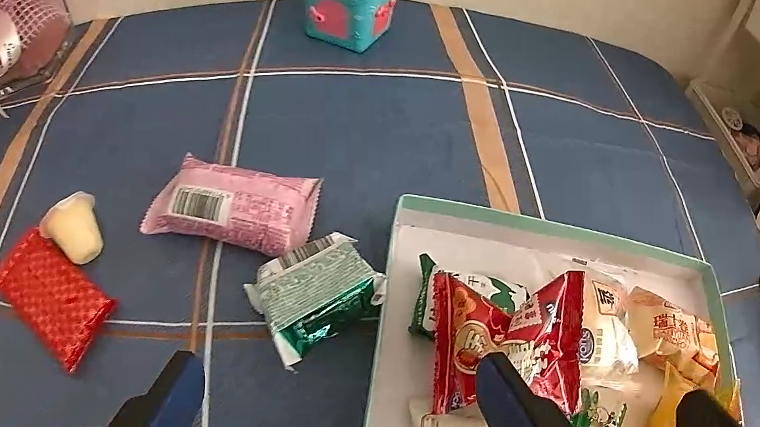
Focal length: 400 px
> In the displayed image, does the green packet at pixel (315, 297) lie down or up relative to the green-rimmed white box at pixel (557, 232)? Return JSON.
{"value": "down"}
> Compared with 3 cm, is the pink packet at pixel (235, 211) wider? Return JSON.
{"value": true}
> Toward which side of the frame must the red packet at pixel (504, 336) be moved to get to the green packet at pixel (315, 297)? Say left or right. Return JSON.
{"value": "left"}
> relative to the red packet at pixel (504, 336), is the pink packet at pixel (235, 211) left or right in the picture? Return JSON.
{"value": "left"}
> To bring the pink packet at pixel (235, 211) to the small jelly cup, should the robot move it toward the left or the right side of the image? Return JSON.
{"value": "left"}
> Which direction, right or left, would a robot push the green-rimmed white box at pixel (557, 232) to get it to the small jelly cup? Return JSON.
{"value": "left"}
> The direction from the green packet at pixel (315, 297) to the pink packet at pixel (235, 211) in the image: down or up? Return JSON.
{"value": "up"}
> From what you can see on screen, is the green-rimmed white box at pixel (557, 232) up or down from the red packet at pixel (504, 336)? Return JSON.
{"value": "up"}
